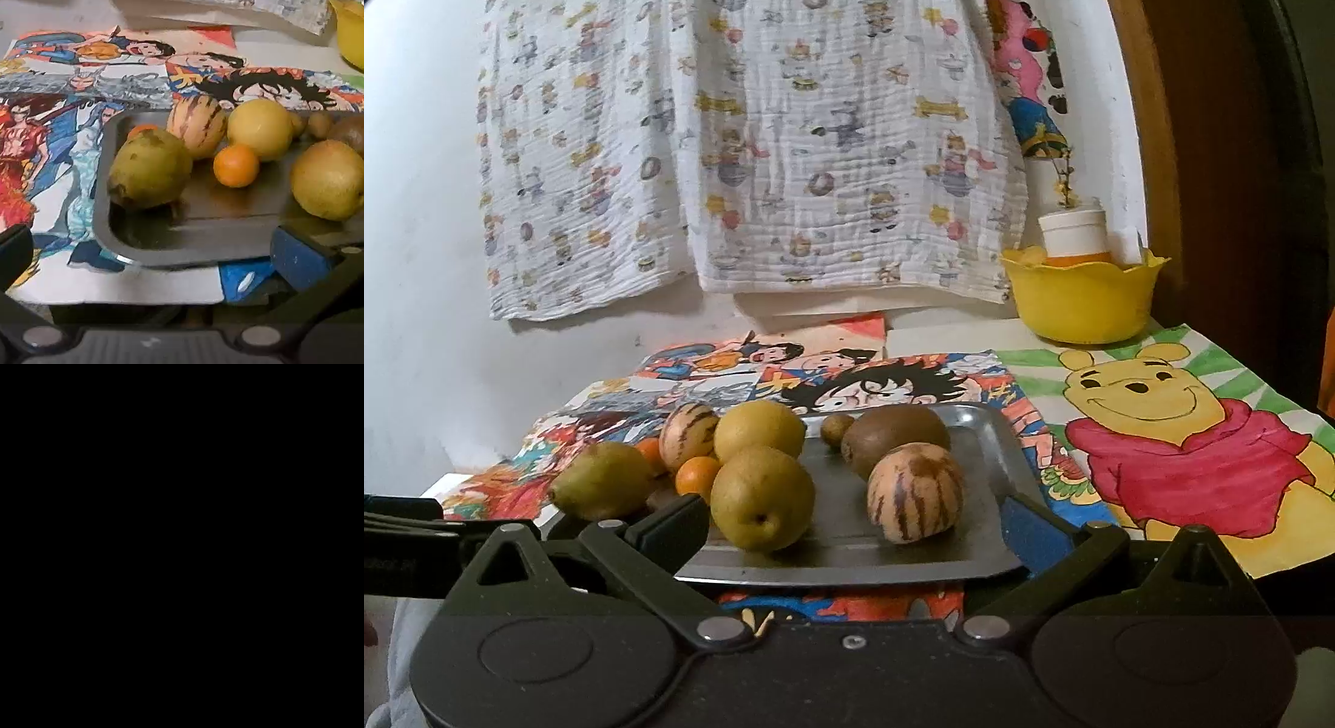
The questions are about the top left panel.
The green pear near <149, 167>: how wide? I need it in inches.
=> 2.0 inches.
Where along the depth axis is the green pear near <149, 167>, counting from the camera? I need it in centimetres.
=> 23.1 centimetres.
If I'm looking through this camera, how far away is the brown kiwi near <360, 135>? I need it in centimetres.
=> 28.4 centimetres.
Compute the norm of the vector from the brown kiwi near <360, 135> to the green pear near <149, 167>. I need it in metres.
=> 0.189 metres.
